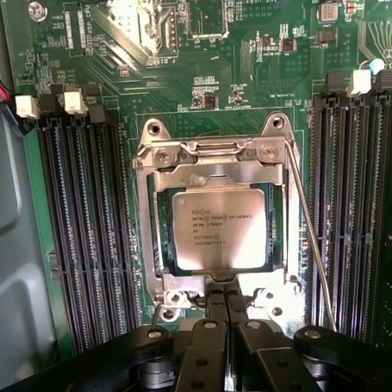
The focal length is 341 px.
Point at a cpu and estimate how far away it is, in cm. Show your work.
Location: (218, 230)
Endpoints: (171, 232), (266, 228)
Size in the image = sqrt((266 - 171)**2 + (232 - 228)**2) = 95 px
Real size ~ 4.4 cm
Distance = focal length * real size / size in the image = 341 * 4.4 / 95 = 15.8 cm
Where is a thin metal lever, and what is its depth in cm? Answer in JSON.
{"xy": [314, 240], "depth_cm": 16.3}
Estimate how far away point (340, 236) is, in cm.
16.1
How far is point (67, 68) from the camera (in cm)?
15.1
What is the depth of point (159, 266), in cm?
16.7
